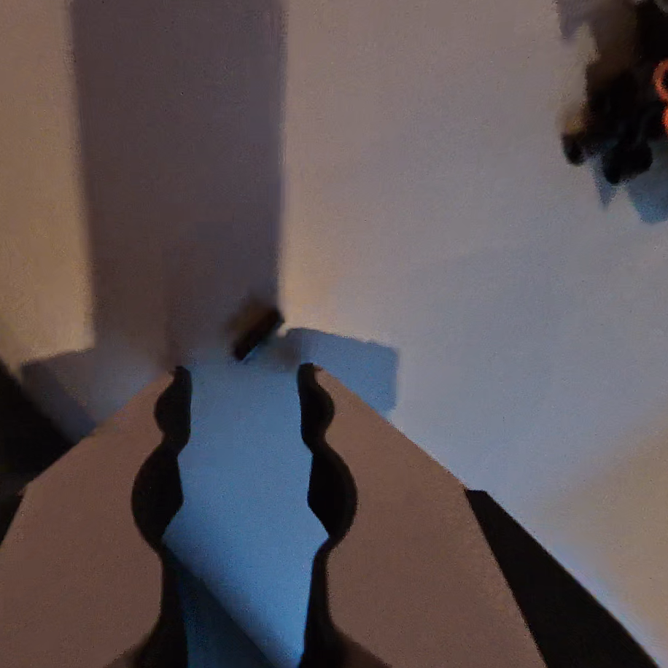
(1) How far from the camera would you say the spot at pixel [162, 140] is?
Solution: About 14.5 centimetres
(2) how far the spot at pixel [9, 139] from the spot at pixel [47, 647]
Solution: About 12.1 centimetres
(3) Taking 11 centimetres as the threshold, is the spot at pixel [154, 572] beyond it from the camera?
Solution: No
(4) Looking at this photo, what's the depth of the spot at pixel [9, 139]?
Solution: About 13.8 centimetres
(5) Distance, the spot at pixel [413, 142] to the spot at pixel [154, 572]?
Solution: About 12.1 centimetres
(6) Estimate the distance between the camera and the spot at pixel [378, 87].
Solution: About 15.4 centimetres
